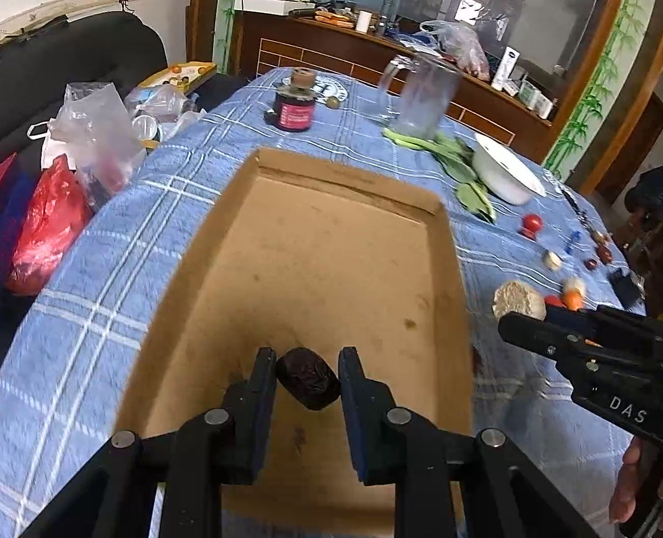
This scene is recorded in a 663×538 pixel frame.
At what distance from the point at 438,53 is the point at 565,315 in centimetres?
103.6

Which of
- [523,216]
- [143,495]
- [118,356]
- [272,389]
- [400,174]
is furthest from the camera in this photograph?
[523,216]

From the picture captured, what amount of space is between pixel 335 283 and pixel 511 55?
99.6 centimetres

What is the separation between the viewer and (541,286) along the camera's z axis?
33.8cm

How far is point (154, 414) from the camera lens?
6.20 inches

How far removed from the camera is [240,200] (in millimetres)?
282

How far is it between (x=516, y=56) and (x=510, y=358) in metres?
0.969

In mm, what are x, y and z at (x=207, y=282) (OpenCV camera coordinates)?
(-95, 11, 226)

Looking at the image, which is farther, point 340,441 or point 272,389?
point 340,441

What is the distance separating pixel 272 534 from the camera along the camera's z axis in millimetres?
132

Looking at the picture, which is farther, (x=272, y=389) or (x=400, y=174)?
(x=400, y=174)

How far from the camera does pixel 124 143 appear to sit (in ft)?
1.827

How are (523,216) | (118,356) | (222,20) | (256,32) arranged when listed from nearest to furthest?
(118,356) → (523,216) → (256,32) → (222,20)

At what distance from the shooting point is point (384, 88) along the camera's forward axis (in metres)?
0.408

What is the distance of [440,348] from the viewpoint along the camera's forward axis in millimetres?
237

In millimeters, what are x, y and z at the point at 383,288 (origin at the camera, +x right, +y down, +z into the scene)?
(45, 16, 265)

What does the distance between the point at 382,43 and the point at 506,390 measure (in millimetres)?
989

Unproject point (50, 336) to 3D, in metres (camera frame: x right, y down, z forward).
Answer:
(-0.198, 0.048, 0.151)

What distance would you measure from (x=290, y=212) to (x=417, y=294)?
141mm

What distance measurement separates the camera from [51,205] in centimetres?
40.3

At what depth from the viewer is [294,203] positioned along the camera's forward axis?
12.02 inches

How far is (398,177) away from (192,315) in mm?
304

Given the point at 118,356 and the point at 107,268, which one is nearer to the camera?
the point at 118,356
